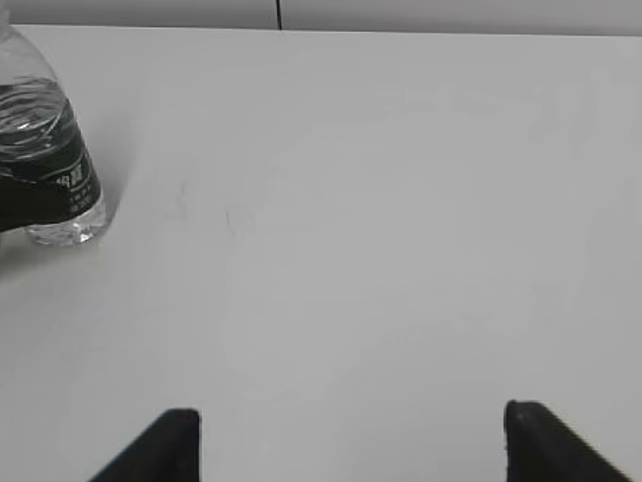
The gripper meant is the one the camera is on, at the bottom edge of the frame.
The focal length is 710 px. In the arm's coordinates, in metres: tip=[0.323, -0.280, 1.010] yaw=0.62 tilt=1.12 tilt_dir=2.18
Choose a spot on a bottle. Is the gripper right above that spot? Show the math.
Bottle: pixel (35, 137)
Spot straight below the gripper: below the image
Gap right in the image ≈ -0.179 m
Gap up in the image ≈ 0.290 m
Image right, in the arm's axes = (cos(yaw), sin(yaw)) = (cos(0.62), sin(0.62)) = (0.814, 0.581)
Image up, in the arm's axes = (-sin(yaw), cos(yaw)) = (-0.581, 0.814)
Move = gap right · image right + gap up · image up = -0.179 · (0.814, 0.581) + 0.290 · (-0.581, 0.814) = (-0.314, 0.132) m
New position = tip + move = (0.323, -0.280) + (-0.314, 0.132) = (0.009, -0.148) m
Distance to move = √((-0.314)² + 0.132²) = 0.341 m
Lined up (within 0.02 m)? 0.341 ≥ 0.02, so no
